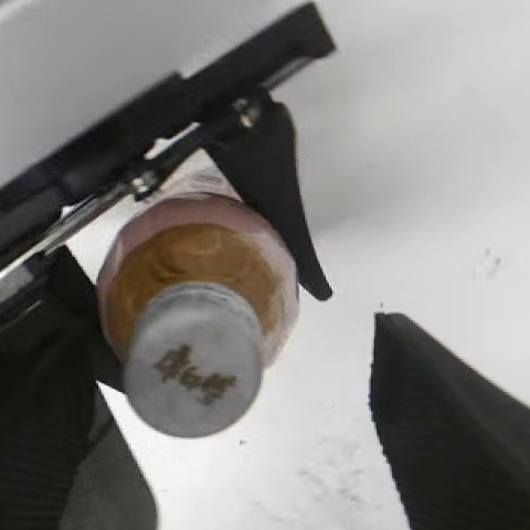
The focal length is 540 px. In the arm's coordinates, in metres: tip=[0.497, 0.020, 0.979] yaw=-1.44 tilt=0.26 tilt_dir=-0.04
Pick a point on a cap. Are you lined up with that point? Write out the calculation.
Cap: pixel (193, 367)
Where the gripper would land: (237, 358)
Offset right in the image ≈ -0.010 m
Offset up in the image ≈ 0.002 m
Image right, in the arm's axes = (cos(yaw), sin(yaw)) = (cos(-1.44), sin(-1.44)) = (0.130, -0.991)
Image up, in the arm's axes = (-sin(yaw), cos(yaw)) = (0.991, 0.130)
Move = offset right · image right + offset up · image up = -0.010 · (0.130, -0.991) + 0.002 · (0.991, 0.130) = (0.001, 0.010) m
New position = tip + move = (0.497, 0.020) + (0.001, 0.010) = (0.498, 0.030) m
Length of the move = √(0.001² + 0.010²) = 0.010 m
Lined up (within 0.02 m)? 0.010 < 0.02, so yes
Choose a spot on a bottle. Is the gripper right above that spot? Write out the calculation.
Bottle: pixel (199, 286)
Where the gripper would land: (237, 358)
Offset right in the image ≈ -0.008 m
Offset up in the image ≈ 0.015 m
Image right, in the arm's axes = (cos(yaw), sin(yaw)) = (cos(-1.44), sin(-1.44)) = (0.130, -0.991)
Image up, in the arm's axes = (-sin(yaw), cos(yaw)) = (0.991, 0.130)
Move = offset right · image right + offset up · image up = -0.008 · (0.130, -0.991) + 0.015 · (0.991, 0.130) = (0.014, 0.010) m
New position = tip + move = (0.497, 0.020) + (0.014, 0.010) = (0.511, 0.030) m
Length of the move = √(0.014² + 0.010²) = 0.017 m
Lined up (within 0.02 m)? 0.017 < 0.02, so yes
